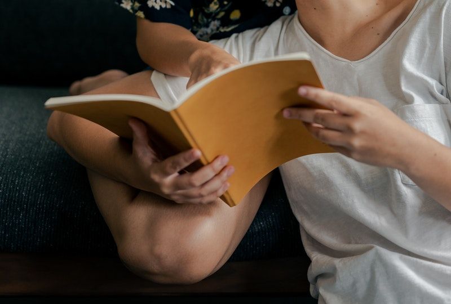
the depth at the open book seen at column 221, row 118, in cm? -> Its depth is about 97.3cm.
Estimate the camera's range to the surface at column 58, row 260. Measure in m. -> It's about 1.260m away.
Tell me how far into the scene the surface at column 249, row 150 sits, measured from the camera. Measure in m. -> Depth: 1.040m.
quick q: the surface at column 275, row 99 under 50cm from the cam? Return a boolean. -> False
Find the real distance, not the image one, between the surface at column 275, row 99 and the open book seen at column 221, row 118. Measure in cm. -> It comes to 6.6cm.
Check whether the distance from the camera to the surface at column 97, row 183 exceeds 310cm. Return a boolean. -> False
